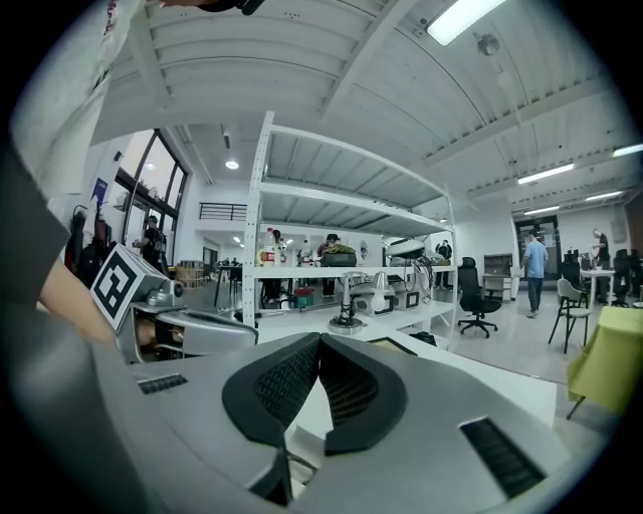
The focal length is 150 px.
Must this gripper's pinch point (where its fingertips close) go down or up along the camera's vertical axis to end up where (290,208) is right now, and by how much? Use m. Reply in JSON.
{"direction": "up", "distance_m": 0.386}

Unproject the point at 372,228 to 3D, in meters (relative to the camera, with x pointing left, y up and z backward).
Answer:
(-0.511, 0.286, -1.457)

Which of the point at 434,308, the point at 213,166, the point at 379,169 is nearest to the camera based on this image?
the point at 379,169

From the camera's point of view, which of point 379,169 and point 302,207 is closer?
point 302,207

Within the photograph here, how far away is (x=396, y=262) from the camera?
1100 mm

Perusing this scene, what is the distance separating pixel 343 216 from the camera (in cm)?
117.9

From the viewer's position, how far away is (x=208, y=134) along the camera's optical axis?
3.144 m

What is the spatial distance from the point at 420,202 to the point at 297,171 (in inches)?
60.29

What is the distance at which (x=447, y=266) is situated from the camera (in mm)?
1241

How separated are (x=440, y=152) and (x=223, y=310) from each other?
4373mm

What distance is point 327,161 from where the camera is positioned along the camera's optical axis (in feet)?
3.432

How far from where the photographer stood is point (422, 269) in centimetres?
104.4

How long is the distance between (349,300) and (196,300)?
133.66 inches

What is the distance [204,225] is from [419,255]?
7.034 m

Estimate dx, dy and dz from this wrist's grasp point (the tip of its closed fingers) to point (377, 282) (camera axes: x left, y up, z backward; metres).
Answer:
(-0.187, -0.030, -0.359)

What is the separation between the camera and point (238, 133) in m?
3.360

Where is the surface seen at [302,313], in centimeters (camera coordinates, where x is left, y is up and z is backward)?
(14.4, -44.8, -114.5)

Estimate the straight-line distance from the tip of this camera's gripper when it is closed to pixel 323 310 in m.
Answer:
1.198

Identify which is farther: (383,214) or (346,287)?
(383,214)

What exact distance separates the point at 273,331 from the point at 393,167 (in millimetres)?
1370

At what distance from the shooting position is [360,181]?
1326mm

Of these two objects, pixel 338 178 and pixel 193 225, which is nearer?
pixel 338 178

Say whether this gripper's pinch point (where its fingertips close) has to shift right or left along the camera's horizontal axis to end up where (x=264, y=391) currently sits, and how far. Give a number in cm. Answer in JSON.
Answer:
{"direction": "left", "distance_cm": 1.7}

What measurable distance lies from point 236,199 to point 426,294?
699.4 cm

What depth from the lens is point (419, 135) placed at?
1609 millimetres

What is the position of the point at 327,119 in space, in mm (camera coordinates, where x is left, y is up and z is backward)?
(-72, 1694, -1491)

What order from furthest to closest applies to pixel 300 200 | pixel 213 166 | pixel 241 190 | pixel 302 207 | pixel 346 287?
pixel 241 190
pixel 213 166
pixel 302 207
pixel 300 200
pixel 346 287
